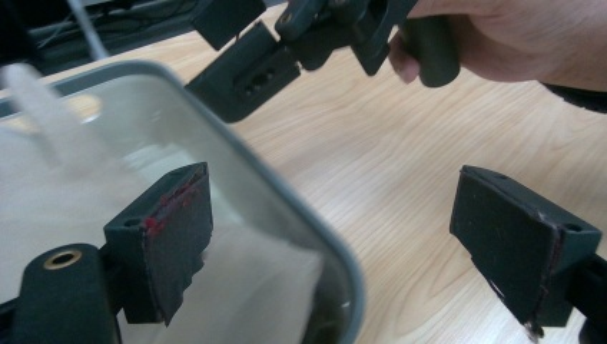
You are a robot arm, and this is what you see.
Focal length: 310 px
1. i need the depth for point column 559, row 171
about 308 mm
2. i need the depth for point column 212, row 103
about 119 mm
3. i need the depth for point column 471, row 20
about 148 mm
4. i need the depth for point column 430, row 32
about 163 mm
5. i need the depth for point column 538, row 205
about 72 mm
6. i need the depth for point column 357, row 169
about 301 mm
